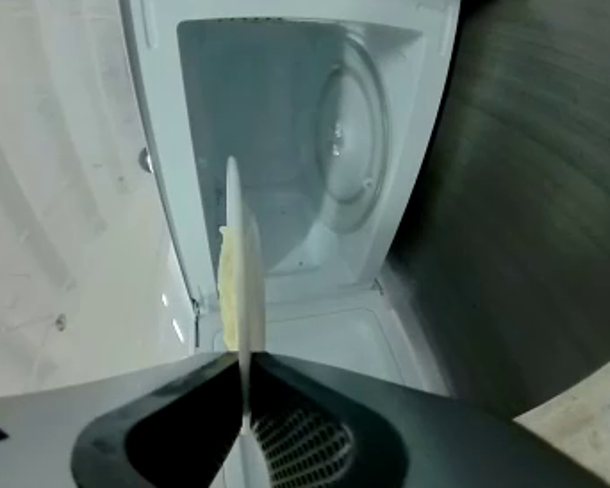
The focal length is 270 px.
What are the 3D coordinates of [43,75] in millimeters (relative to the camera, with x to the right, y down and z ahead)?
(-3045, -2021, 1916)

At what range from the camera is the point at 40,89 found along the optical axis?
1.928 m

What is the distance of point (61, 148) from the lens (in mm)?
2497

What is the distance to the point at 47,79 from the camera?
1.990 m

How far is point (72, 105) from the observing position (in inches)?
99.80

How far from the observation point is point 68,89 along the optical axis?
2.405m

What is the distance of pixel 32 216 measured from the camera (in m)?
2.102

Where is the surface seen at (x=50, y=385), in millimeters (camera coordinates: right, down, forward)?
(-2759, 1707, 2044)

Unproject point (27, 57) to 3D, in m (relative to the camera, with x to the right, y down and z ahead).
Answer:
(-3.005, -2.087, 1.600)

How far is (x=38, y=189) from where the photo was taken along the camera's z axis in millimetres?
2171

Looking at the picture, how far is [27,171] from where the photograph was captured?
198.0 cm

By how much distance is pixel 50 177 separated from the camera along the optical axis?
7.747 ft
